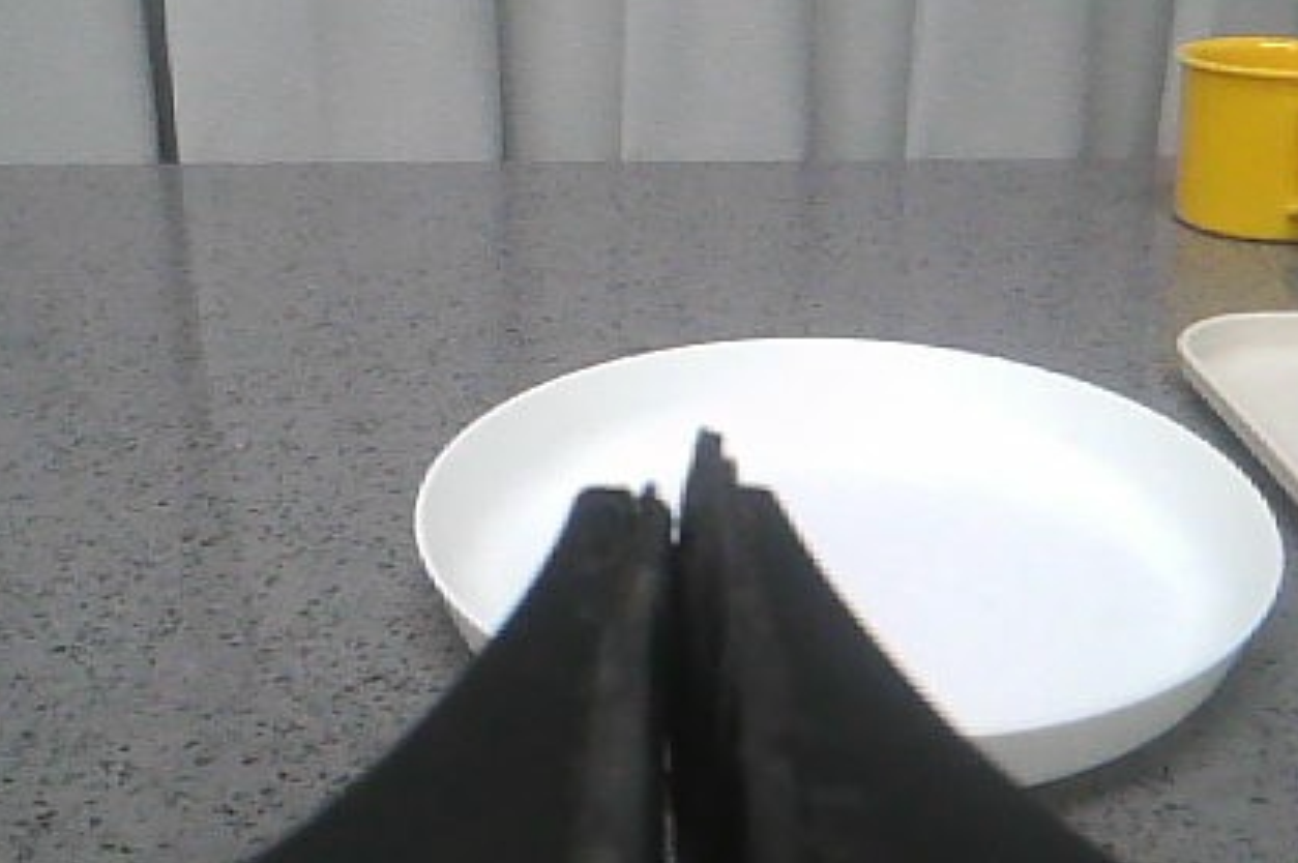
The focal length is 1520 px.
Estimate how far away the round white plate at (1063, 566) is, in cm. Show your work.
Physical size ≈ 18.3 cm
Edge pixels: (460, 432), (1253, 628)
Size in pixels = √((1253 - 460)² + (628 - 432)²) = 817 px
Depth = focal length · physical size / size in pixels = 1520 · 18.3 / 817 = 34.0 cm
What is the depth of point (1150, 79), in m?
0.726
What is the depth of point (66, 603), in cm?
33.6
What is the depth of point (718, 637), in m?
0.098
